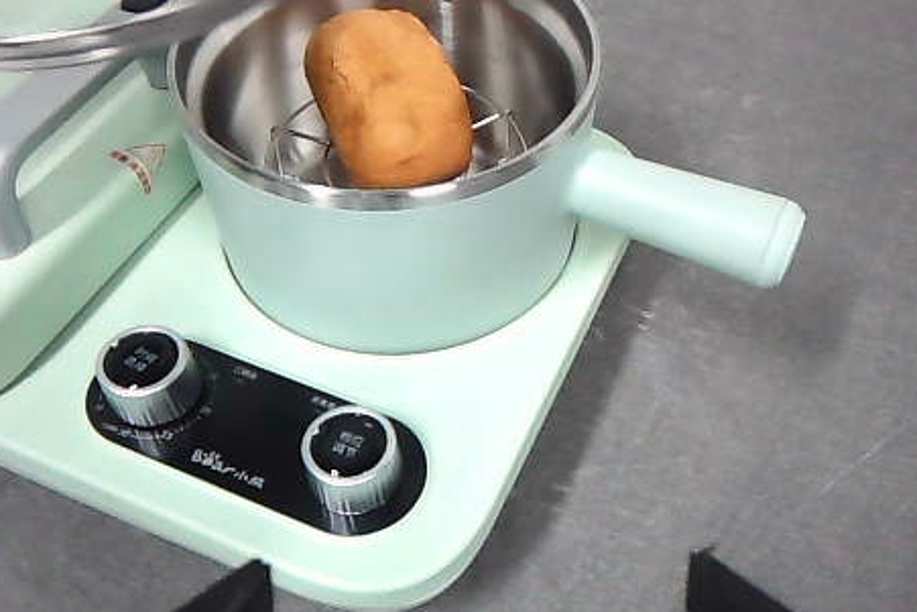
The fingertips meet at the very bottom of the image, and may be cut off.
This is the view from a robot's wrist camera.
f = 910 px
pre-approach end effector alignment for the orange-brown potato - 3.2 centimeters left and 4.3 centimeters up.
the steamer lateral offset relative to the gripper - 2.7 centimeters left.
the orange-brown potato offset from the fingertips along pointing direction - 23.7 centimeters.
